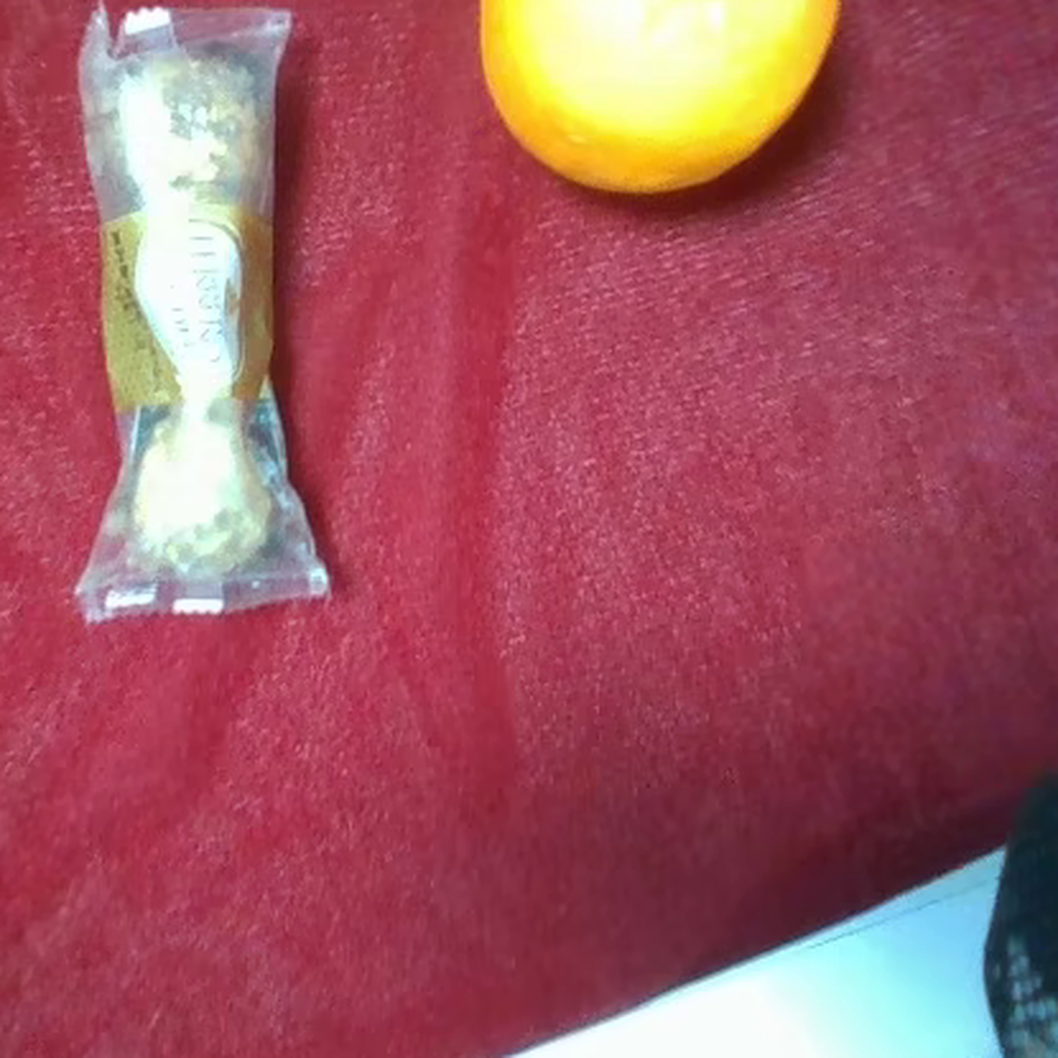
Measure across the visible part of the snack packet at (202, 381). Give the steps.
Actual size ~ 13.4 cm
Endpoints: (202, 11), (202, 613)
Size in pixels = 613 - 11 = 602 px
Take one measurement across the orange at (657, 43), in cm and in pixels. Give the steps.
Actual size ~ 7.3 cm
Endpoints: (480, 43), (829, 43)
Size in pixels = 829 - 480 = 349 px
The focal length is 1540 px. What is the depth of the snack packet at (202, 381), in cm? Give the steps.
Depth = focal length * actual size / size in pixels = 1540 * 13.4 / 602 = 34.3 cm
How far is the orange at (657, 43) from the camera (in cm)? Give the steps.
Depth = focal length * actual size / size in pixels = 1540 * 7.3 / 349 = 32.2 cm
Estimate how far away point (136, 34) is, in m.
0.339
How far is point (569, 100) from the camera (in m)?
0.324
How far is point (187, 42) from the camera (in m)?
0.339
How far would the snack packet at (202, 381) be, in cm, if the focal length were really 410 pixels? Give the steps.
Depth = focal length * actual size / size in pixels = 410 * 13.4 / 602 = 9.1 cm
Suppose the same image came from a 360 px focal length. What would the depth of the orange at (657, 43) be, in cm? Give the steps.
Depth = focal length * actual size / size in pixels = 360 * 7.3 / 349 = 7.5 cm
